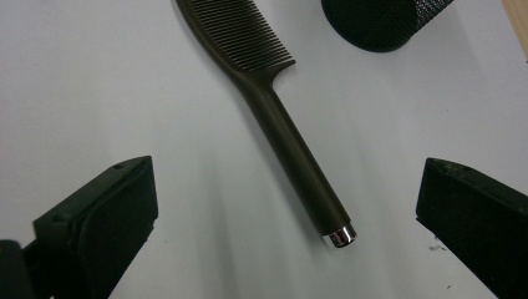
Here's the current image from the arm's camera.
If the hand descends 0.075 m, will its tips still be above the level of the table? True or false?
false
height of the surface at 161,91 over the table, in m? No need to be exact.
0.00 m
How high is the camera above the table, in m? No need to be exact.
0.16 m
